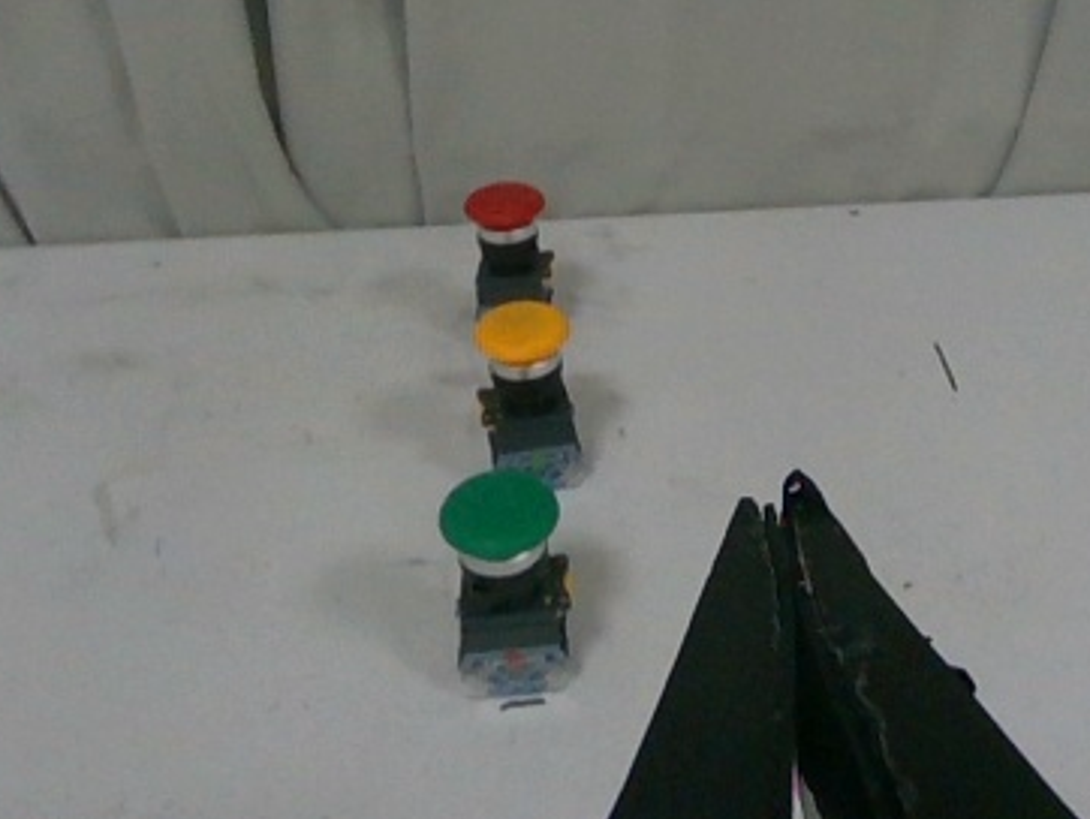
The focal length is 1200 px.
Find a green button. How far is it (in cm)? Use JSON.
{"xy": [498, 510], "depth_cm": 38.1}
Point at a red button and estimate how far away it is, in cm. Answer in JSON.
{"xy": [504, 206], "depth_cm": 56.5}
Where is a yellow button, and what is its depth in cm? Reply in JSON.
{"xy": [519, 335], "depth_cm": 46.8}
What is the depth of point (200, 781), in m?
0.386
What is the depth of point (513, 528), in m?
0.375
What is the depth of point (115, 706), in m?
0.413
